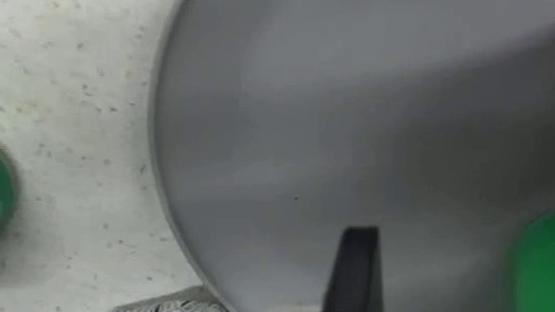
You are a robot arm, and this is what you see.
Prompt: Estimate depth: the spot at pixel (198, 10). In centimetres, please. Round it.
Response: 30 centimetres, roughly.

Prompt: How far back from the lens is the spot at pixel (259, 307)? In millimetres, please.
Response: The depth is 364 millimetres.

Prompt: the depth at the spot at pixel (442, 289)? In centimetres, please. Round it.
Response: Estimated at 35 centimetres.

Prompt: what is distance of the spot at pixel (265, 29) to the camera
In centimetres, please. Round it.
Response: About 31 centimetres.

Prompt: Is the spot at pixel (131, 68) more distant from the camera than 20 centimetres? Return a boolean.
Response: True

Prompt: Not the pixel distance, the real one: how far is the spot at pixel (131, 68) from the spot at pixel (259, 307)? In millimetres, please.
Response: Looks like 121 millimetres.

